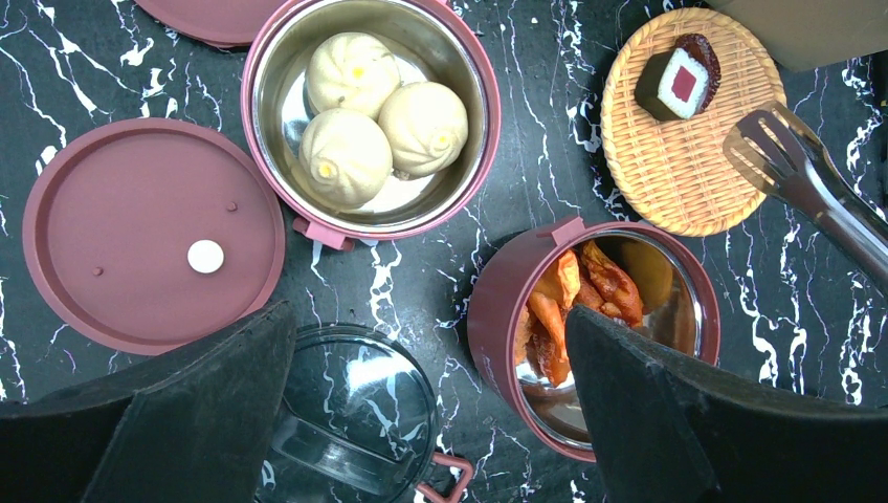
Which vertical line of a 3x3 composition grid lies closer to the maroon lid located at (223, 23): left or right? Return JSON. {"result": "left"}
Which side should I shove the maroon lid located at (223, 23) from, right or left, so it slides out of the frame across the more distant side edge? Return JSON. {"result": "left"}
